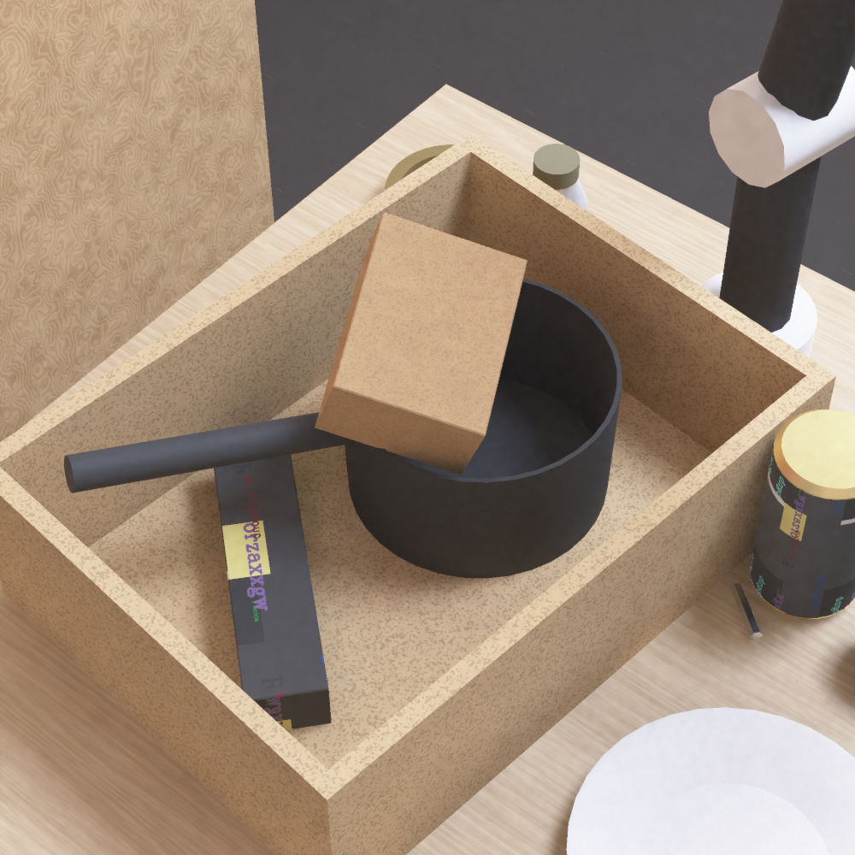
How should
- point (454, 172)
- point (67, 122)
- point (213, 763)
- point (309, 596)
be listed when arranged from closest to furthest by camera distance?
point (213, 763) → point (309, 596) → point (454, 172) → point (67, 122)

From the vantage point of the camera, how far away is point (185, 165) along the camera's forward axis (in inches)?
65.01

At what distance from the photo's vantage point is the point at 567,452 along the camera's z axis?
49.29 inches

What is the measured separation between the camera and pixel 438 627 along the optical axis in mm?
1169

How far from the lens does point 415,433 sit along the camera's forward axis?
3.646 feet

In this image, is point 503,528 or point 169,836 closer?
point 169,836

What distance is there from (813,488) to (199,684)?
353 millimetres

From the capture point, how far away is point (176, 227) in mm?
1685

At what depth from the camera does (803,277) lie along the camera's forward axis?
53.70 inches

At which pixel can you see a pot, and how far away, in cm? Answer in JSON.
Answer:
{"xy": [445, 511], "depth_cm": 114.5}

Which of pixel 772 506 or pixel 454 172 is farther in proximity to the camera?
pixel 454 172

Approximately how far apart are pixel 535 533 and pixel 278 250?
13.12 inches

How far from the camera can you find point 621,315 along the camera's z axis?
4.093ft

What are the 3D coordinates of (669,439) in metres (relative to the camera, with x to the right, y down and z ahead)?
(0.156, 0.007, 1.264)

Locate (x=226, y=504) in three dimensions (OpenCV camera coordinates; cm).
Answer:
(-12.1, 4.7, 118.5)

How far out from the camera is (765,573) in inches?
45.76

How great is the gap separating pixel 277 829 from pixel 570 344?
0.369 meters

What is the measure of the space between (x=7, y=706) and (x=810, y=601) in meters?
0.473

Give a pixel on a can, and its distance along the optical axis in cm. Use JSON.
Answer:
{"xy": [808, 517], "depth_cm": 110.1}
